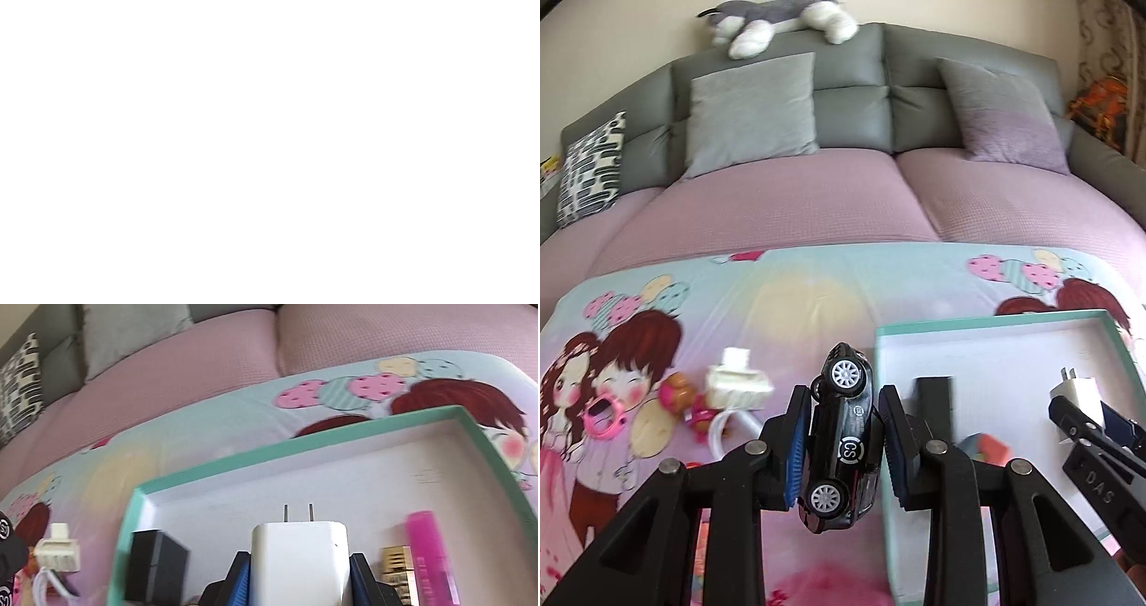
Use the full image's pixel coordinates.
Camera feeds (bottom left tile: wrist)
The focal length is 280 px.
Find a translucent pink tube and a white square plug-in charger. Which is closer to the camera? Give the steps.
Translucent pink tube: pixel (433, 565), depth ~ 14.7 cm
White square plug-in charger: pixel (300, 570), depth ~ 10.5 cm
Depths: 10.5 < 14.7
Answer: white square plug-in charger
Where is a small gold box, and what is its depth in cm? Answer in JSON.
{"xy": [398, 570], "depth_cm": 14.0}
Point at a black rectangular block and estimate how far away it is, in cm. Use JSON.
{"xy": [156, 570], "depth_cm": 15.7}
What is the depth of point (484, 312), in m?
0.40
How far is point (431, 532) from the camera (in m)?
0.16
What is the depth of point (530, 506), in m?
0.13
